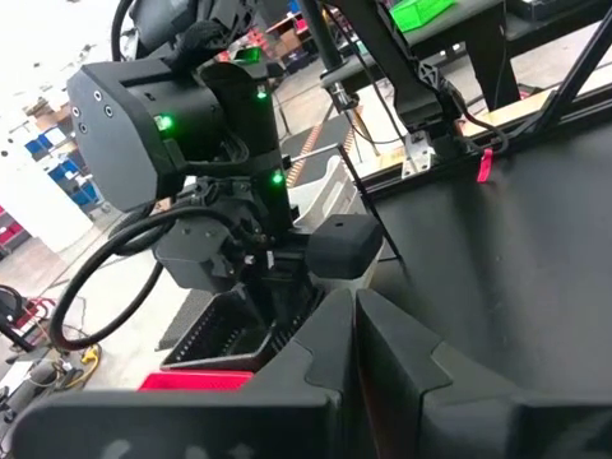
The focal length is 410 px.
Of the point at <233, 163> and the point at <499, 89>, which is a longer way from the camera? Comparing how far the point at <233, 163> and the point at <499, 89> are from the camera, the farther is the point at <499, 89>.
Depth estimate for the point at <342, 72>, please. The z-distance from the camera to the point at <342, 72> is 1.000m.
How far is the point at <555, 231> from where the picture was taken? In camera coordinates, the point at <555, 231> has a depth of 0.443m.
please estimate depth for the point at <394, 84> Looking through the camera, the point at <394, 84> is about 0.573m away.
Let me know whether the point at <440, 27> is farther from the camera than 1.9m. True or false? false
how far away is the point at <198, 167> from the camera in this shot From the lens, the point at <198, 167> is about 0.258m away.
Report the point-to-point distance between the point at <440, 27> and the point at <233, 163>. A string stretched from the point at <440, 27> to the point at <233, 163> would measure 0.766m.
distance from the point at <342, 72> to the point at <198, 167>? The segment joining the point at <342, 72> and the point at <198, 167> has a length of 0.833m.
